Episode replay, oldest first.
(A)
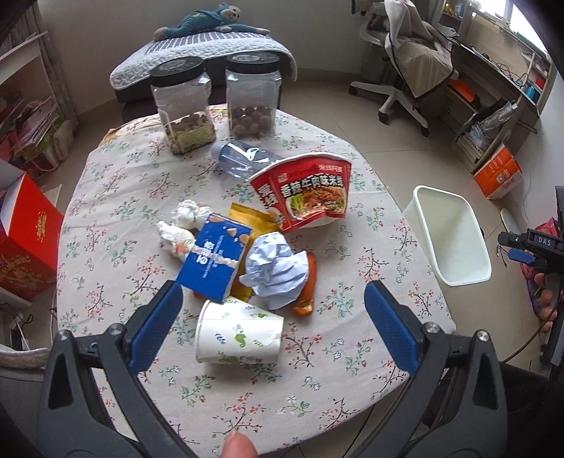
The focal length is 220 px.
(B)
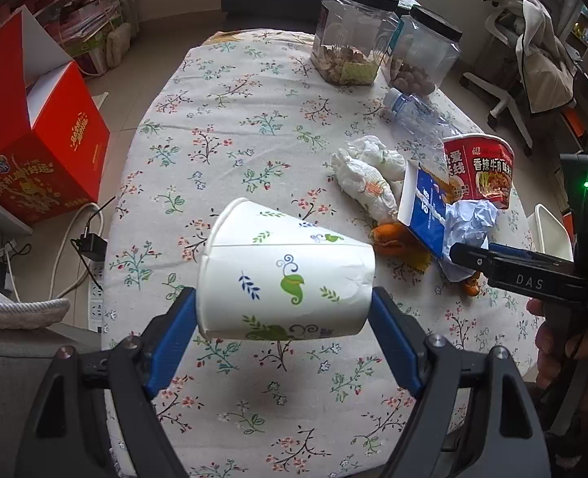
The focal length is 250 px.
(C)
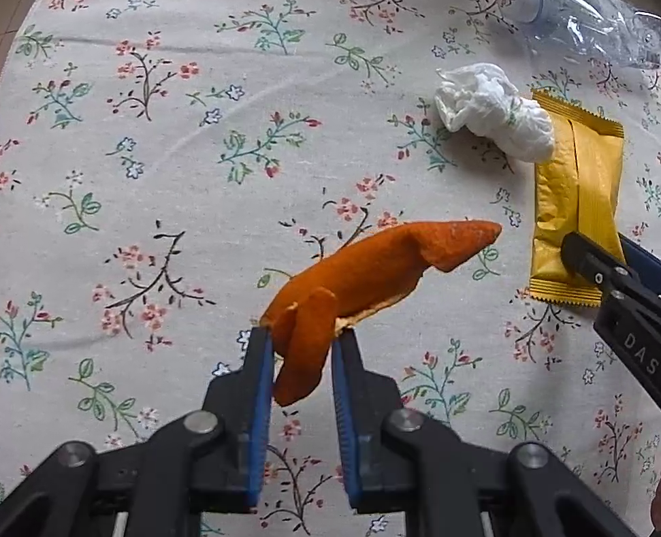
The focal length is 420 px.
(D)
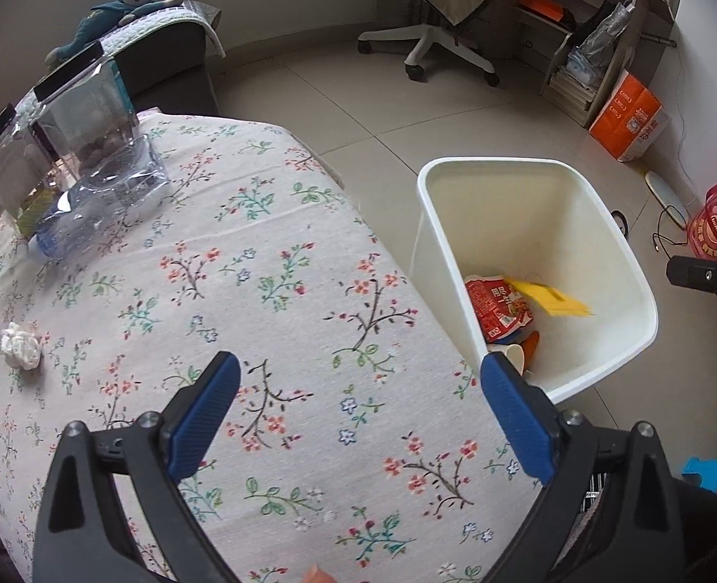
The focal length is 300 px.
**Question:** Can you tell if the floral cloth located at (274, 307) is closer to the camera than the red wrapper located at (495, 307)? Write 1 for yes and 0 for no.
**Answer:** 1

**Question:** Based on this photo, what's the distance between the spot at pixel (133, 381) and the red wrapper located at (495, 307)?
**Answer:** Approx. 14.7 inches.

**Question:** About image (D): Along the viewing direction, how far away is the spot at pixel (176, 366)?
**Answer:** Approx. 6.6 inches.

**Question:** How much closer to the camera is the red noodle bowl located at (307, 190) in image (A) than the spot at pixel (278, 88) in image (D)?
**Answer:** 20.9 inches.

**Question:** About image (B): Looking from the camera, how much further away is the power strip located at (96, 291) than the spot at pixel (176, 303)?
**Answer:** Approx. 11.5 inches.

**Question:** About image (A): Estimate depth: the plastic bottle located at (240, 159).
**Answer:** Approx. 12.6 inches.

